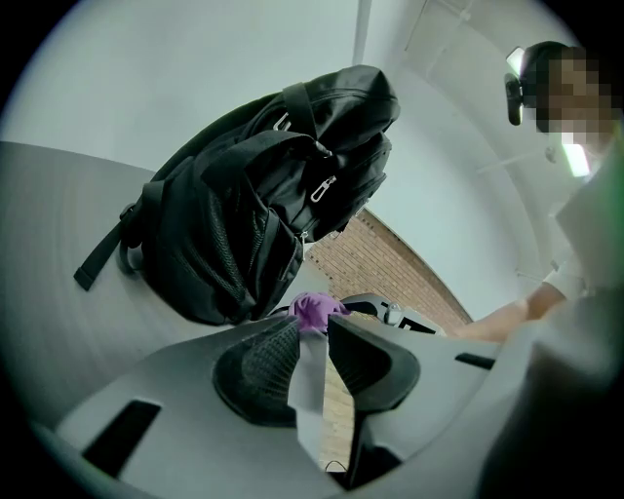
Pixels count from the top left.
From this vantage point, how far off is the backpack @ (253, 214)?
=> 15.2 cm
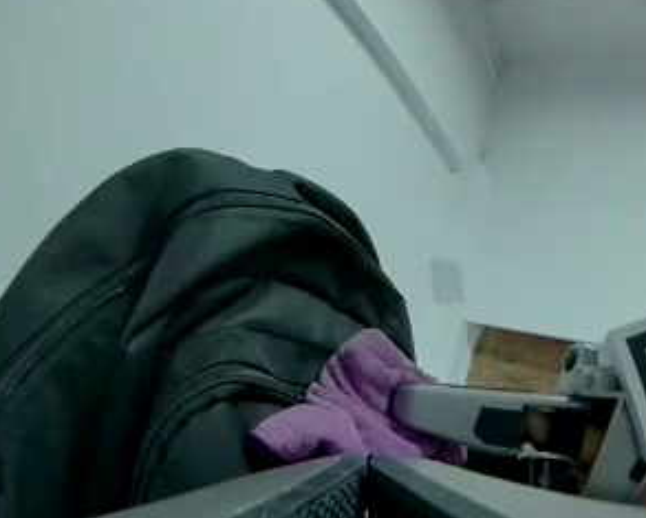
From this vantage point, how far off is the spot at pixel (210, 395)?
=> 13.0 cm
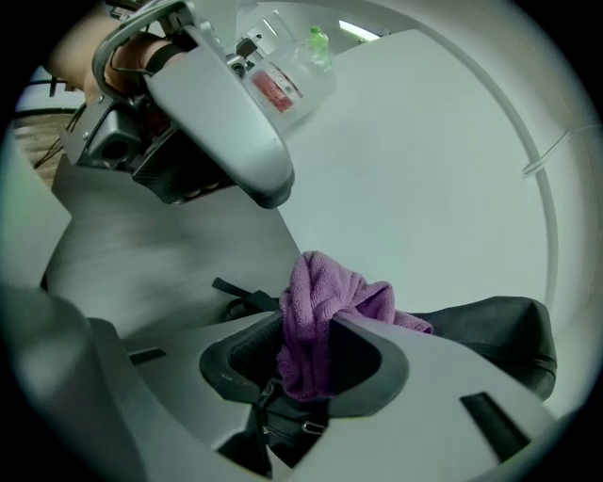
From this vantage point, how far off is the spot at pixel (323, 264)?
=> 10.8 cm
